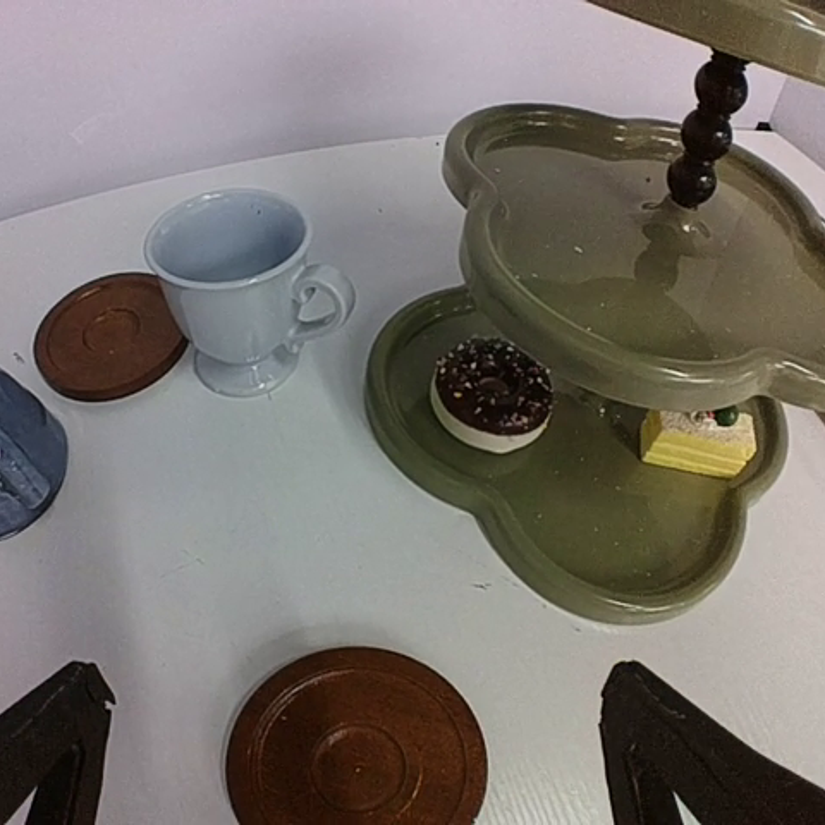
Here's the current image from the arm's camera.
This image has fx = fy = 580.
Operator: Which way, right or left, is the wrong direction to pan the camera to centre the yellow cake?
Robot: Left
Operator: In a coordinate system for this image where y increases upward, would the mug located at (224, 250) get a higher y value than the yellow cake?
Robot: Yes
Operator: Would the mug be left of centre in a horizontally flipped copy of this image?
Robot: No
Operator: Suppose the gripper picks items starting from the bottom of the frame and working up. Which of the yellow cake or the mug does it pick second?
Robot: The mug
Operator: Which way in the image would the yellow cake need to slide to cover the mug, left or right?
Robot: Left
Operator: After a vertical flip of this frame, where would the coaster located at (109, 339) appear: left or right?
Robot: Left
